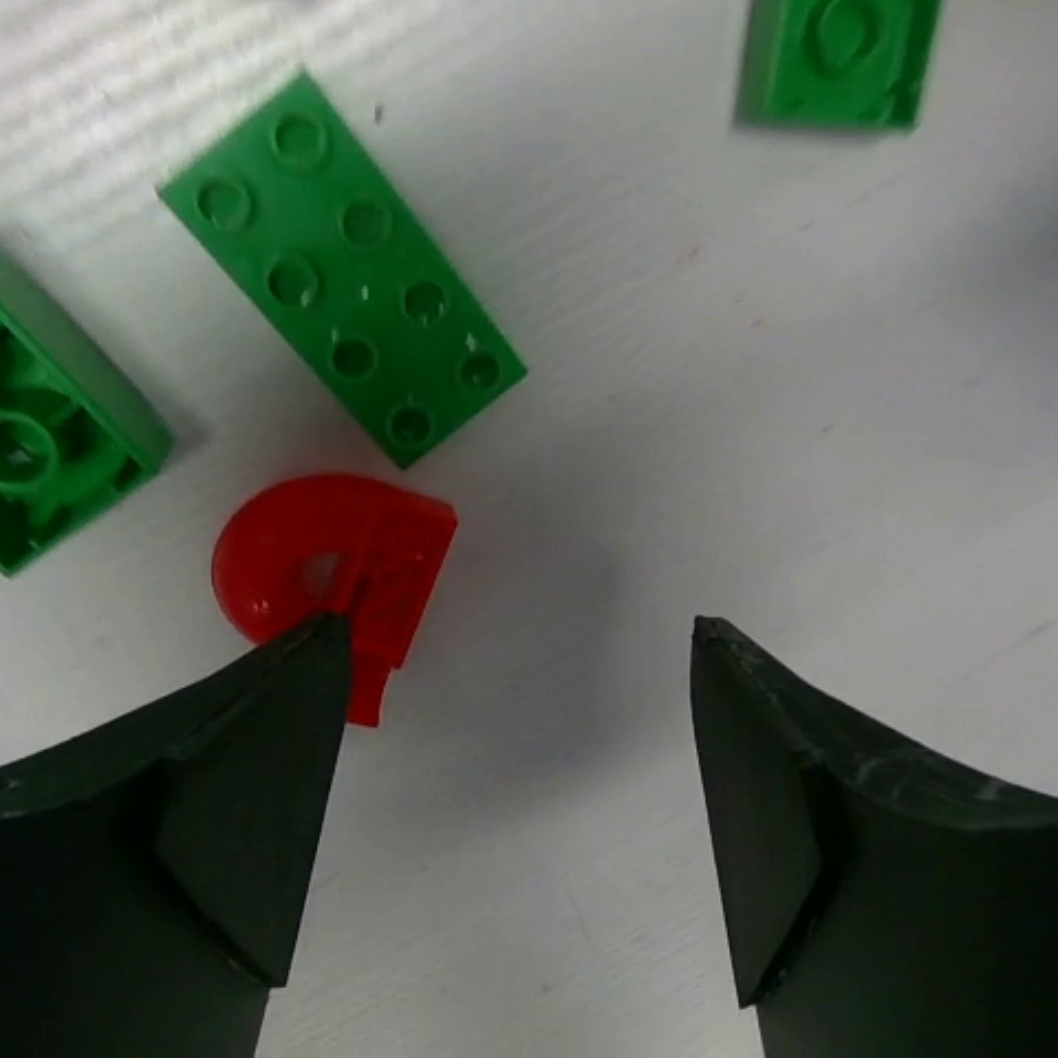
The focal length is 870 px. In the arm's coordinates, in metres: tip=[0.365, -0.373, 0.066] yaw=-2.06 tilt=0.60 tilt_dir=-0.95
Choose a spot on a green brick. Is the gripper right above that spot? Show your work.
Green brick: pixel (840, 65)
Spot straight below the gripper: (469, 551)
Offset right in the image ~ 0.068 m
Offset up in the image ~ 0.094 m
Image right, in the arm's axes = (cos(yaw), sin(yaw)) = (cos(-2.06), sin(-2.06)) = (-0.470, -0.883)
Image up, in the arm's axes = (-sin(yaw), cos(yaw)) = (0.883, -0.470)
Move = offset right * image right + offset up * image up = 0.068 * (-0.470, -0.883) + 0.094 * (0.883, -0.470) = (0.051, -0.104) m
New position = tip + move = (0.365, -0.373) + (0.051, -0.104) = (0.416, -0.477) m
Distance to move = sqrt(0.051**2 + (-0.104)**2) = 0.116 m
Lined up (within 0.02 m)? 0.116 >= 0.02, so no
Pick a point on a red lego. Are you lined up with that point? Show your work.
Red lego: pixel (351, 545)
Spot straight below the gripper: (469, 551)
Offset right in the image ~ -0.025 m
Offset up in the image ~ 0.009 m
Image right, in the arm's axes = (cos(yaw), sin(yaw)) = (cos(-2.06), sin(-2.06)) = (-0.470, -0.883)
Image up, in the arm's axes = (-sin(yaw), cos(yaw)) = (0.883, -0.470)
Move = offset right * image right + offset up * image up = -0.025 * (-0.470, -0.883) + 0.009 * (0.883, -0.470) = (0.020, 0.018) m
New position = tip + move = (0.365, -0.373) + (0.020, 0.018) = (0.385, -0.355) m
Distance to move = sqrt(0.020**2 + 0.018**2) = 0.027 m
Lined up (within 0.02 m)? 0.027 >= 0.02, so no
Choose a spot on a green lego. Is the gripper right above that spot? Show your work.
Green lego: pixel (292, 208)
Spot straight below the gripper: (469, 551)
Offset right in the image ~ -0.031 m
Offset up in the image ~ 0.069 m
Image right, in the arm's axes = (cos(yaw), sin(yaw)) = (cos(-2.06), sin(-2.06)) = (-0.470, -0.883)
Image up, in the arm's axes = (-sin(yaw), cos(yaw)) = (0.883, -0.470)
Move = offset right * image right + offset up * image up = -0.031 * (-0.470, -0.883) + 0.069 * (0.883, -0.470) = (0.075, -0.005) m
New position = tip + move = (0.365, -0.373) + (0.075, -0.005) = (0.440, -0.378) m
Distance to move = sqrt(0.075**2 + (-0.005)**2) = 0.075 m
Lined up (within 0.02 m)? 0.075 >= 0.02, so no
